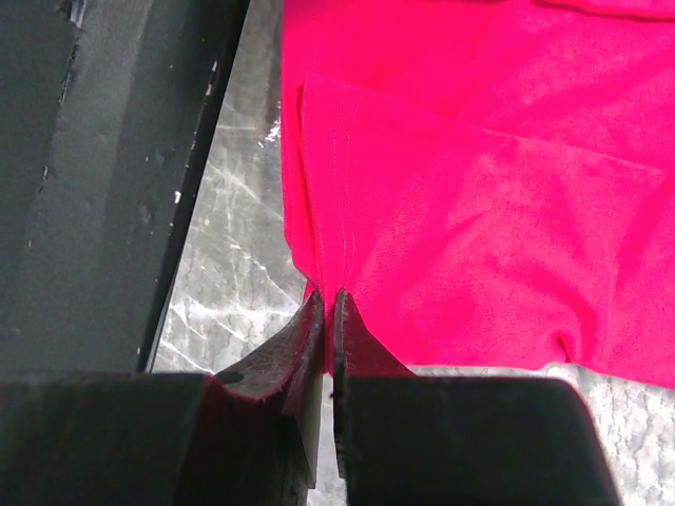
depth from camera for pixel (x=68, y=432)
Round it. -> 3 centimeters.
So how far is pixel (x=263, y=210) from pixel (x=66, y=62)? Round it. -> 11 centimeters.
What's the depth of pixel (x=333, y=338) in this frame? Round it. -> 10 centimeters.
Quick one: depth of pixel (x=534, y=455)? Round it. -> 3 centimeters.
Say the depth of pixel (x=89, y=217). Round it. -> 20 centimeters.
Pixel (x=263, y=210) is how far from the camera? Round it. -> 20 centimeters.
i need the depth for pixel (x=136, y=249)
Round it. -> 20 centimeters.
